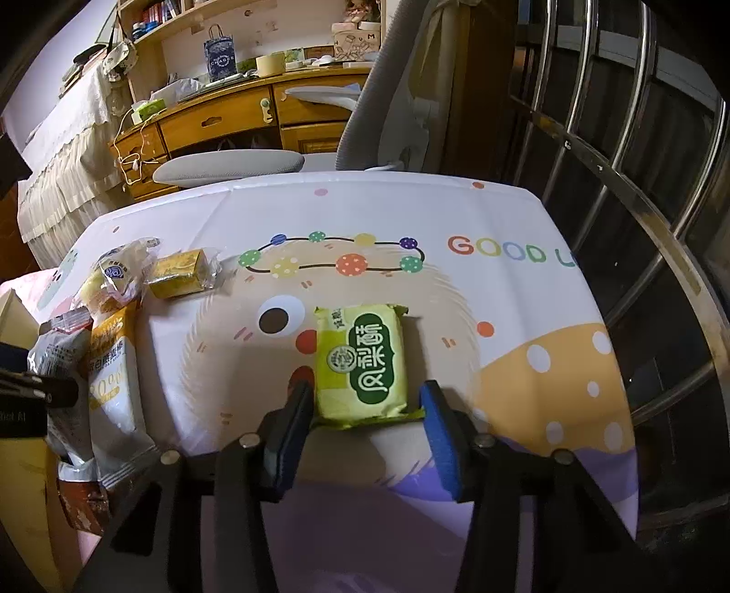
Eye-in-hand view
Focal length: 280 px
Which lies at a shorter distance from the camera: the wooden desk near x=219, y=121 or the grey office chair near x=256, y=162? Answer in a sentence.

The nearer to the camera, of the wooden desk near x=219, y=121 and the grey office chair near x=256, y=162, is the grey office chair.

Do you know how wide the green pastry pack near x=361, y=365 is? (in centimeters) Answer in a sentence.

The width of the green pastry pack near x=361, y=365 is 4.0 cm.

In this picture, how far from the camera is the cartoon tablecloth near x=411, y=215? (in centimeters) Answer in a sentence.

The estimated depth of the cartoon tablecloth near x=411, y=215 from the camera is 21.2 cm.

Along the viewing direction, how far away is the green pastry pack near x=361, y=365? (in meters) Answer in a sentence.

In camera coordinates, the green pastry pack near x=361, y=365 has a depth of 0.120 m.

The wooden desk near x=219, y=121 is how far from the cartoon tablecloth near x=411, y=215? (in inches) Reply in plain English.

Straight-line distance, the cartoon tablecloth near x=411, y=215 to the wooden desk near x=219, y=121: 36.4 in.

